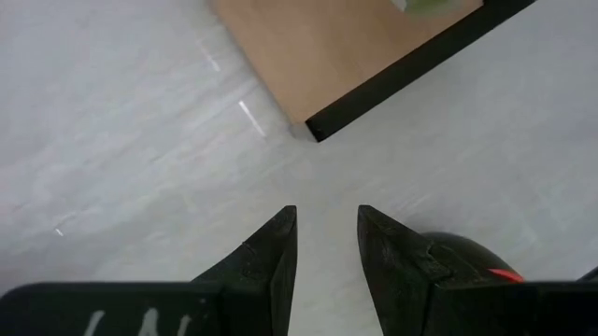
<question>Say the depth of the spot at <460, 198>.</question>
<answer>about 33.5 centimetres</answer>
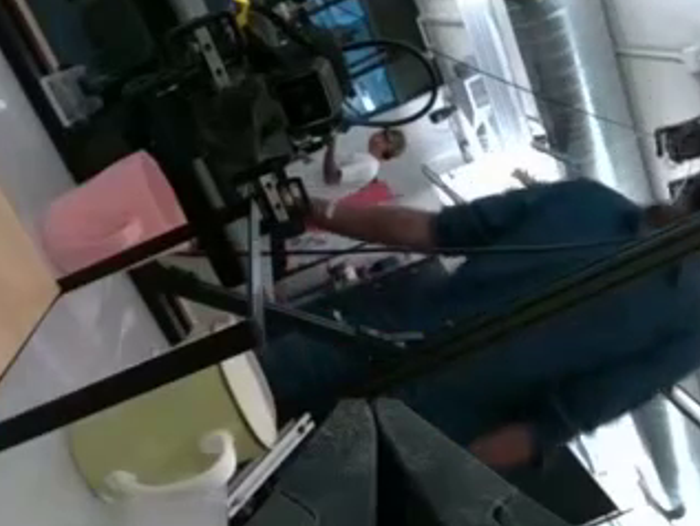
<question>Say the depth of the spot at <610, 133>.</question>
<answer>about 465.9 centimetres</answer>
